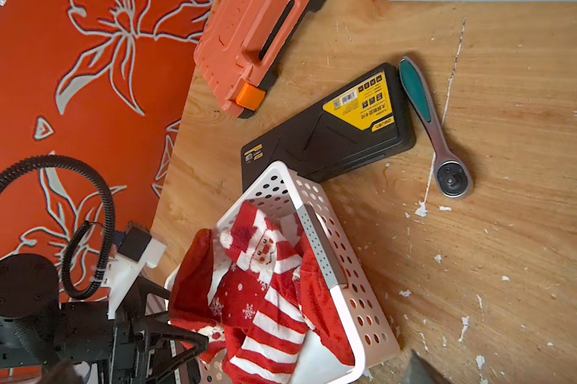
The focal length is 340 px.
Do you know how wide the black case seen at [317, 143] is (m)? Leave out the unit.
0.092

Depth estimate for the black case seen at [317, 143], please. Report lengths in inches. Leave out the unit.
16.2

